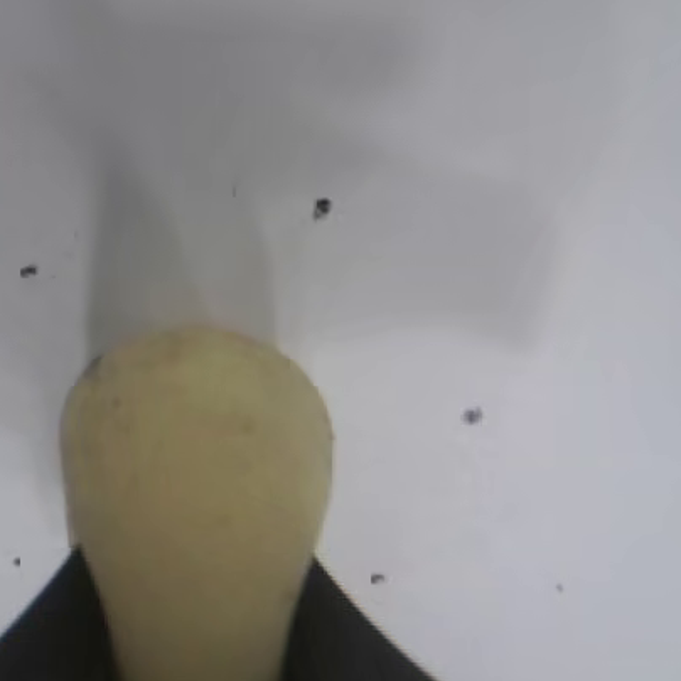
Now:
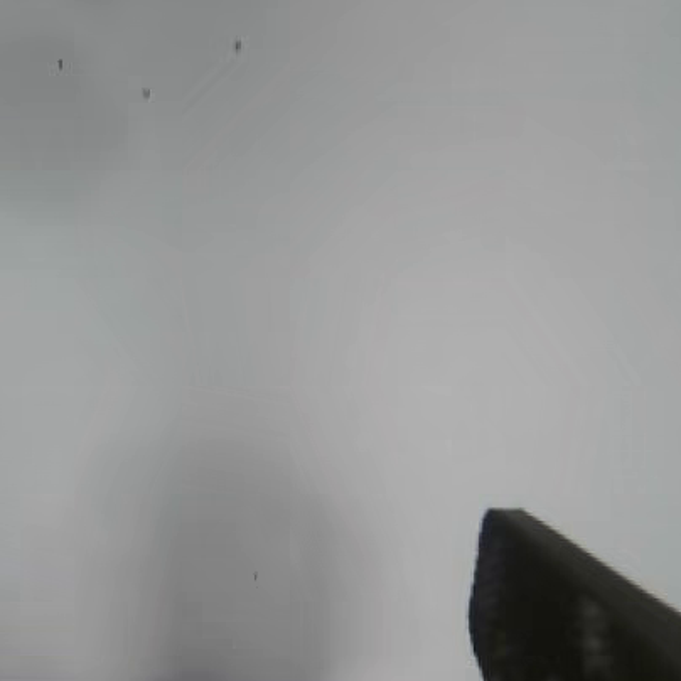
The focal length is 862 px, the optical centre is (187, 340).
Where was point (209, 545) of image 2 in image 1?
out of view
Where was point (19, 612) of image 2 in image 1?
out of view
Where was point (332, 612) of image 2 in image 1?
out of view
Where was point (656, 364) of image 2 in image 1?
out of view
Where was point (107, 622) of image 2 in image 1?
out of view
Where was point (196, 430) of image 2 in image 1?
out of view
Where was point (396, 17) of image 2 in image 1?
out of view
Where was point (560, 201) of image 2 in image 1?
out of view
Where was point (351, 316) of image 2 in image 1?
out of view
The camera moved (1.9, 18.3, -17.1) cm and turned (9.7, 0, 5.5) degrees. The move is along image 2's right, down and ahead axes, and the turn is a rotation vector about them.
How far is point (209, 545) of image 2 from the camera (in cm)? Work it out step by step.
Same point in image 1: out of view, so can't triangulate
Depth by eye: about 34.3 cm
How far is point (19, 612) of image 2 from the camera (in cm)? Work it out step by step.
Same point in image 1: out of view, so can't triangulate
Depth by eye: about 34.9 cm
